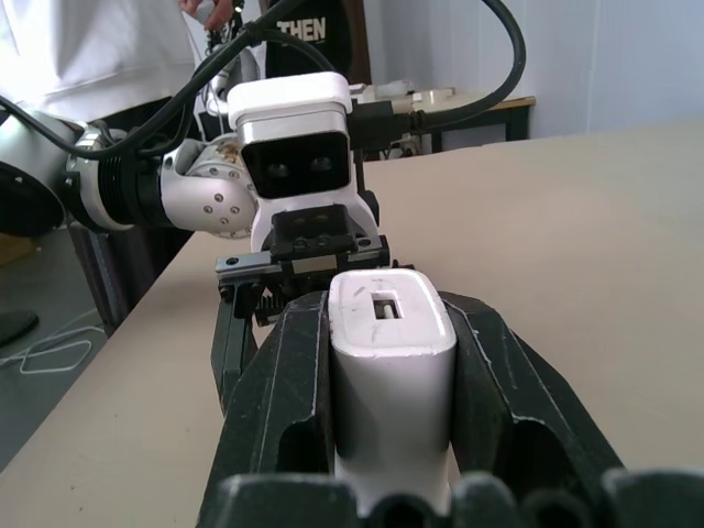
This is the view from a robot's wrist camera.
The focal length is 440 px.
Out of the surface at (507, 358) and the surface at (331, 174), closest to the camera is the surface at (507, 358).
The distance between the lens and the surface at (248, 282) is 0.181 meters.
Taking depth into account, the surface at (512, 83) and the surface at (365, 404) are 0.179 meters apart.
